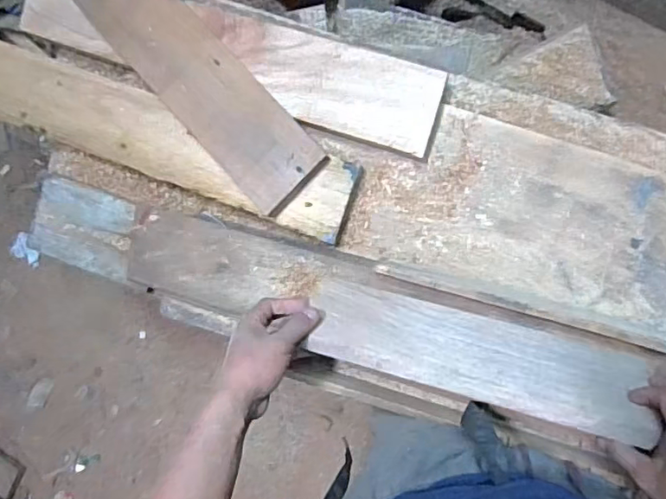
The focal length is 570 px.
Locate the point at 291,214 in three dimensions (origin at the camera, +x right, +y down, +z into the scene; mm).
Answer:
(-54, -44, 741)

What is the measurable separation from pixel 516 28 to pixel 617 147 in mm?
522

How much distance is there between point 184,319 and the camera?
2.559 ft

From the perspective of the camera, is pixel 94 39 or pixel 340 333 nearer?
pixel 340 333

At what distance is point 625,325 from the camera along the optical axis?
0.68 metres

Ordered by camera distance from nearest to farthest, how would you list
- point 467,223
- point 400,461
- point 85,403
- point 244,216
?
point 400,461, point 467,223, point 244,216, point 85,403

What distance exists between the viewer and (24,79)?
33.30 inches

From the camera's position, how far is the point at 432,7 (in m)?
1.16

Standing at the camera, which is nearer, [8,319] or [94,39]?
[94,39]

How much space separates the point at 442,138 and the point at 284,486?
40.98 inches

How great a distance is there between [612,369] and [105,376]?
132.3 centimetres

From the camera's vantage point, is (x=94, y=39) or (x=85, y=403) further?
(x=85, y=403)

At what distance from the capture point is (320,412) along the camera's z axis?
4.536 feet

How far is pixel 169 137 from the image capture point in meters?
0.78

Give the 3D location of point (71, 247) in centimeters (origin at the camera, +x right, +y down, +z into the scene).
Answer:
(-37.8, -0.1, 83.5)

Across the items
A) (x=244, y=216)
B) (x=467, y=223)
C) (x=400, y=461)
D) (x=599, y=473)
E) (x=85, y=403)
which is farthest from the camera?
(x=85, y=403)

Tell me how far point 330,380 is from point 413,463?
0.20 m

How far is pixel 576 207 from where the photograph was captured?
2.298 ft

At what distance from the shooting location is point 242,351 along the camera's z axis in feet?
1.91

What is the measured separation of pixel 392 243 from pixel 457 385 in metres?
0.23

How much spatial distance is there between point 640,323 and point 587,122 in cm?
25.4

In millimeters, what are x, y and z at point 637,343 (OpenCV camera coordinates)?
(327, 102, 604)

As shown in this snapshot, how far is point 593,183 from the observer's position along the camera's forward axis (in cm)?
69.4
